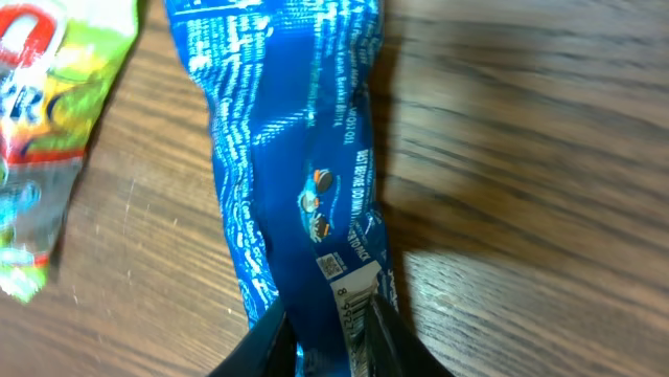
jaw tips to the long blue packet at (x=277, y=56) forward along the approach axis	1.3 cm
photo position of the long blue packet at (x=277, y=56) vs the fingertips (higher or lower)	higher
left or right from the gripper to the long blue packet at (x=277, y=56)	left
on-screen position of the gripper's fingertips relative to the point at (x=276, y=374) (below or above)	above
